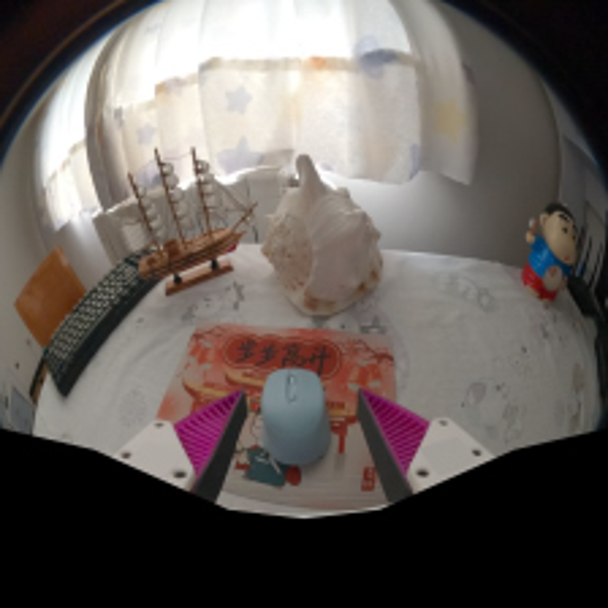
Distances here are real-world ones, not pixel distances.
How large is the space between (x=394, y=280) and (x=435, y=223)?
385 millimetres

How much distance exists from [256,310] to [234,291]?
0.060 meters

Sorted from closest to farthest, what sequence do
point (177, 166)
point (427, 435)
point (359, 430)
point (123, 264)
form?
point (427, 435) → point (359, 430) → point (123, 264) → point (177, 166)

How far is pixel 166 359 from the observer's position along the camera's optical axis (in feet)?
0.883

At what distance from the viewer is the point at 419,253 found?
1.380 feet

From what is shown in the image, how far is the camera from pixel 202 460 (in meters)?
0.074

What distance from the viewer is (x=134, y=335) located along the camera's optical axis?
299mm

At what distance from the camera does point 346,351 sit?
0.905 ft

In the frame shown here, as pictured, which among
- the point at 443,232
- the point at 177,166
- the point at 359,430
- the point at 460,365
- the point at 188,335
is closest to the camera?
the point at 359,430

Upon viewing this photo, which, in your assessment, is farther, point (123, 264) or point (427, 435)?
point (123, 264)

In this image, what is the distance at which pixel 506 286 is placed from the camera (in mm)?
339

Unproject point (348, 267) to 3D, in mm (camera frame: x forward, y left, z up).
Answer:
(288, -55, 44)

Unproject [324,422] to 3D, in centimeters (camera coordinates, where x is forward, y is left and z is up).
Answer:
(18.9, -1.7, -10.4)

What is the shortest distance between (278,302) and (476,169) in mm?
642

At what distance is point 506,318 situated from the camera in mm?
287

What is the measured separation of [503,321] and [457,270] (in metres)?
0.139

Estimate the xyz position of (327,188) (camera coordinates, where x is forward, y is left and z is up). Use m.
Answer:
(0.278, -0.029, 0.146)

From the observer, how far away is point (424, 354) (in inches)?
10.47

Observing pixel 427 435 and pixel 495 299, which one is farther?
pixel 495 299

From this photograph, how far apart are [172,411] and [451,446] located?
0.267m

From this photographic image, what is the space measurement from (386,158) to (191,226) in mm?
383

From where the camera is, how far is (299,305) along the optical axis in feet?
1.059

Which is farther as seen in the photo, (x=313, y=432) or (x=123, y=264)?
(x=123, y=264)
